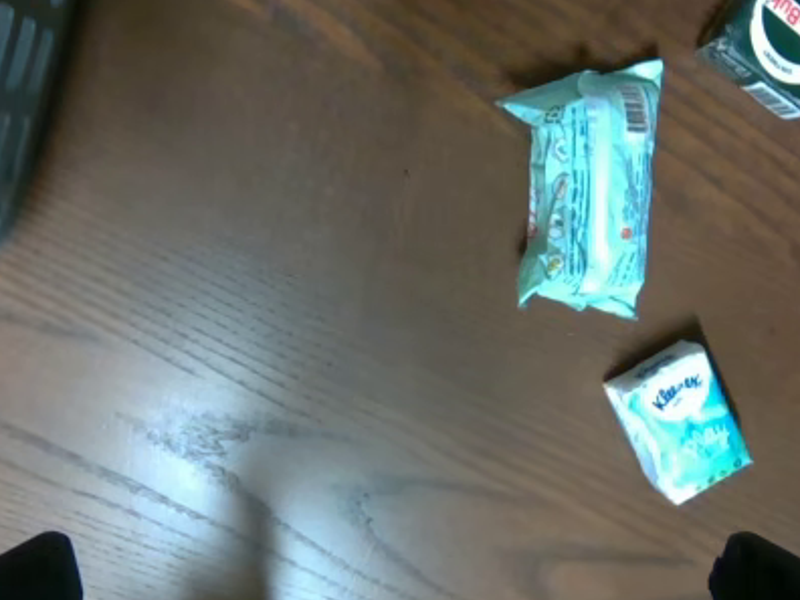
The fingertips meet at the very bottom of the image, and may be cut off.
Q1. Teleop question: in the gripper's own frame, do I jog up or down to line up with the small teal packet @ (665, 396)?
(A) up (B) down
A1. (B)

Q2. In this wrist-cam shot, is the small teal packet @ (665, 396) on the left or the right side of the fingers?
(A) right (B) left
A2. (A)

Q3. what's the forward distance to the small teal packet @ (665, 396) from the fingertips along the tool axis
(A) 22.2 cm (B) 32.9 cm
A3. (A)

